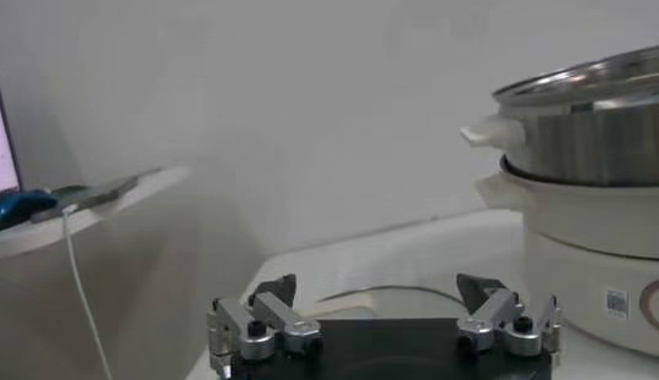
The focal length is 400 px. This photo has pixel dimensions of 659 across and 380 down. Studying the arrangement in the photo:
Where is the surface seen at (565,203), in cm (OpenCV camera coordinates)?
(18.6, 1.1, 30.2)

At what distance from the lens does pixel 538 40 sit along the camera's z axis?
0.62 metres

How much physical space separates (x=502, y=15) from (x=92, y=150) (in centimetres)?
77.1

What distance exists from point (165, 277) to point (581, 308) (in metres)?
0.75

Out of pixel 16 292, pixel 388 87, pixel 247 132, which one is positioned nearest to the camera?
pixel 388 87

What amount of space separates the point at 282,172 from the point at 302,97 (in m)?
0.14

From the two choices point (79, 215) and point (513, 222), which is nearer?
point (79, 215)

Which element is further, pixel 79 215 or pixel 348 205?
pixel 348 205

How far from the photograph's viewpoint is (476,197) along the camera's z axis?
70.0 centimetres

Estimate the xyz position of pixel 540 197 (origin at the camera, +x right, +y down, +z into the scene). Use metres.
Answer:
(0.179, 0.006, 0.328)

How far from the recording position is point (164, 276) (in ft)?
2.73

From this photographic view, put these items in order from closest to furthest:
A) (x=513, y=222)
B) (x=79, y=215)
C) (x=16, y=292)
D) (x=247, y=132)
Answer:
(x=79, y=215), (x=513, y=222), (x=247, y=132), (x=16, y=292)

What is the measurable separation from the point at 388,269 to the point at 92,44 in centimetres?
64.7

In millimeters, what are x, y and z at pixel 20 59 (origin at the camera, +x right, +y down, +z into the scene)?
(-561, -237, 760)

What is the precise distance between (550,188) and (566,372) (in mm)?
147

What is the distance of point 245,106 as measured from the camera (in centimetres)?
72.0

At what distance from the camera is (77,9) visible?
0.72m

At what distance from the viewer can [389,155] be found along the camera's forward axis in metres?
0.70

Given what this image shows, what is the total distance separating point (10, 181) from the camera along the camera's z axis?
2.388 ft

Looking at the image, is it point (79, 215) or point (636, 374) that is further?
point (79, 215)

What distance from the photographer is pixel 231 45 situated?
69.8cm

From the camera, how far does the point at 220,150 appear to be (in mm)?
747

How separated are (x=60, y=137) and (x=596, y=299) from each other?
2.907 feet
